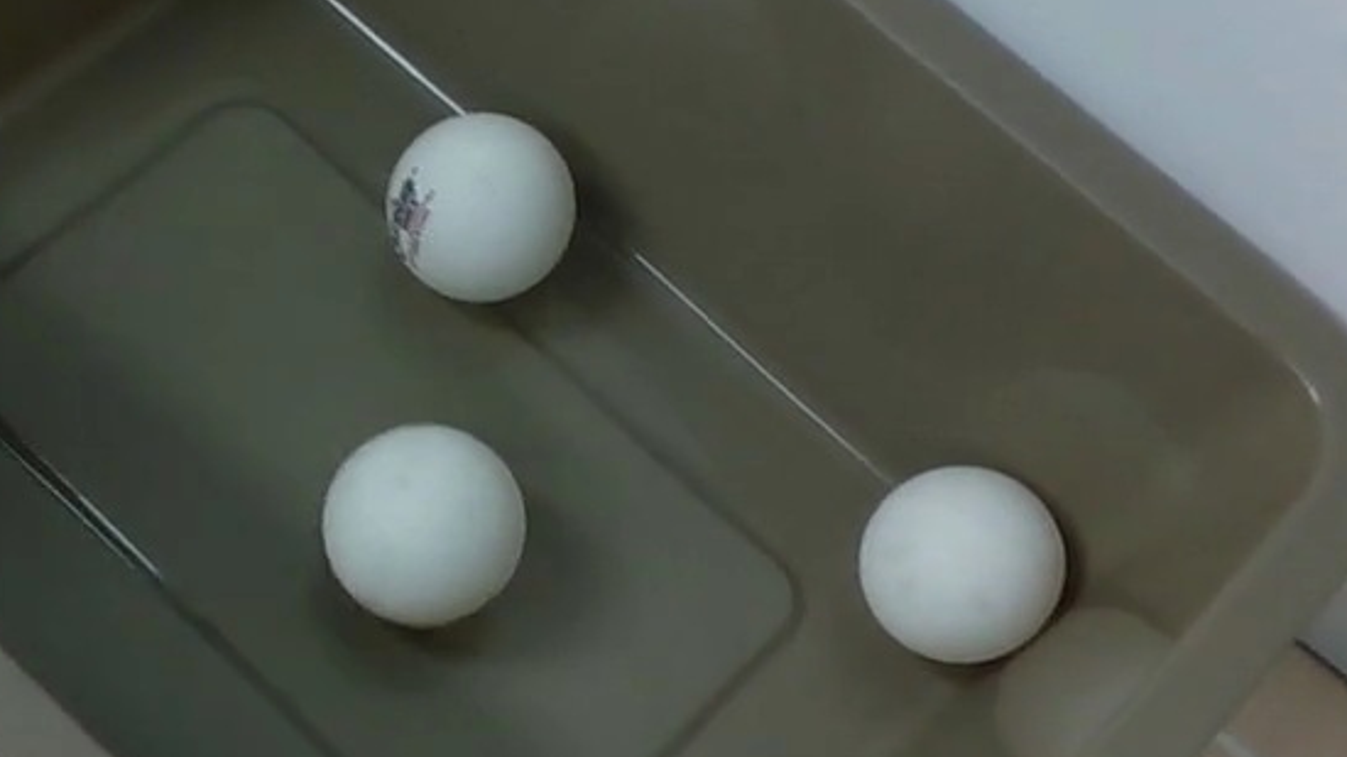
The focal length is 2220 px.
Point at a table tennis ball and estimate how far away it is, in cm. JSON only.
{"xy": [424, 513], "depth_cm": 43.2}
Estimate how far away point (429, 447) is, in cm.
44.0
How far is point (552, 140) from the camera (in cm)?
49.9
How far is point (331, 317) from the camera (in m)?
0.483
